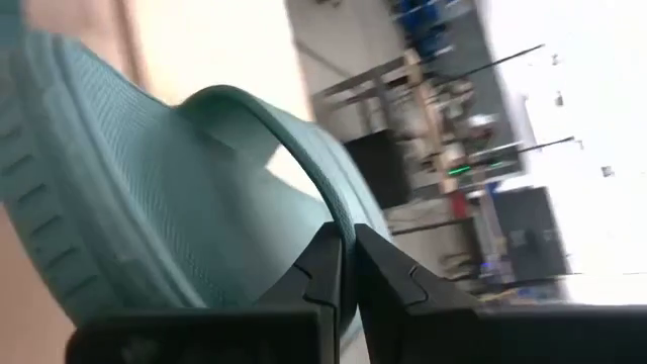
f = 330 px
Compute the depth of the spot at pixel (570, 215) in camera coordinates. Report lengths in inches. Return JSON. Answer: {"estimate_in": 131.0}
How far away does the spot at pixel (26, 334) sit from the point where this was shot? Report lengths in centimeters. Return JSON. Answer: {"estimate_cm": 21.5}
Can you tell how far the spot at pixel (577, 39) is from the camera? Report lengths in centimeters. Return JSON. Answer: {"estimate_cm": 333.3}
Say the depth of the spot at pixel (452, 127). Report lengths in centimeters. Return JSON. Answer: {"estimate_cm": 271.3}
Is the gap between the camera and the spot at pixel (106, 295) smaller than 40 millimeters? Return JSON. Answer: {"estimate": false}
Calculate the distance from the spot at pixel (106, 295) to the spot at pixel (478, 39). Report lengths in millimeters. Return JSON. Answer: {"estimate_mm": 4901}
